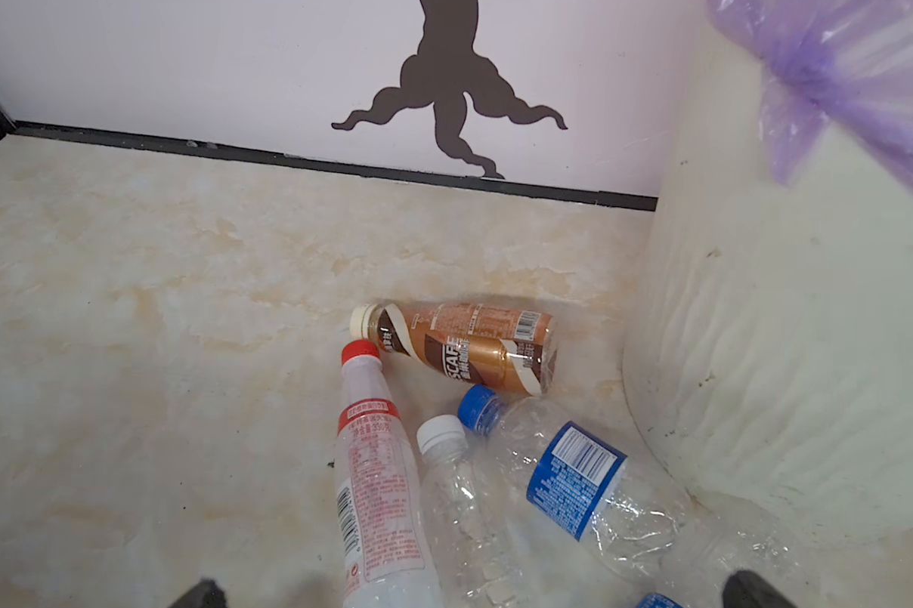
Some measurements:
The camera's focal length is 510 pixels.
Q1. As pictured, is the red label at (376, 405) to the right or the left of the gripper fingers?
A1. left

Q2. Is the direct distance between the brown bottle and the gripper's fingertips over 4.6 in?
A2. yes

Q3. If we drive the gripper forward 6.5 in, do the fingertips stop short of the point where they'd be even with the red label?
A3. yes

